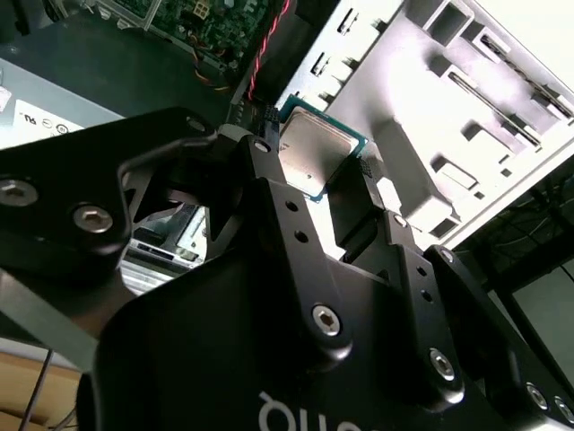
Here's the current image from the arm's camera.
From where this photo was taken, how far away is the cpu at (x=315, y=153)? -> 6.0in.
Is the point at (x=73, y=32) nearer the camera than the point at (x=198, y=81) is? Return a boolean. -> True
Is it the point at (x=275, y=220) or the point at (x=64, y=321) that's farther from the camera? -> The point at (x=275, y=220).
Could you check which is nearer to the camera, the point at (x=380, y=65) or the point at (x=125, y=145)? -> The point at (x=125, y=145).
